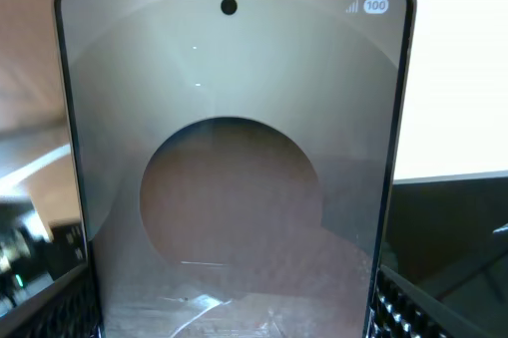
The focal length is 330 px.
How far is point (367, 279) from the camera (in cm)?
8.7
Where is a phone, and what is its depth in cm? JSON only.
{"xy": [235, 85], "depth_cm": 7.4}
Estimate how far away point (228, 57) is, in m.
0.072
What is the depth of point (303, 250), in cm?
8.5
